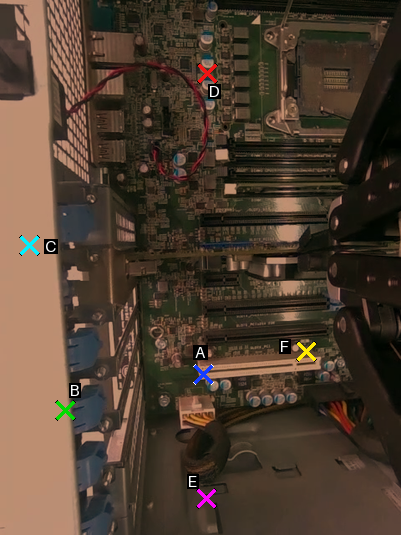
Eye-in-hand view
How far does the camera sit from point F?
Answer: 23.7 cm
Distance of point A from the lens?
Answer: 22.1 cm
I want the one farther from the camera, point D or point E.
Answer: point D
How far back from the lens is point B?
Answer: 7.6 cm
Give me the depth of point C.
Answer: 7.2 cm
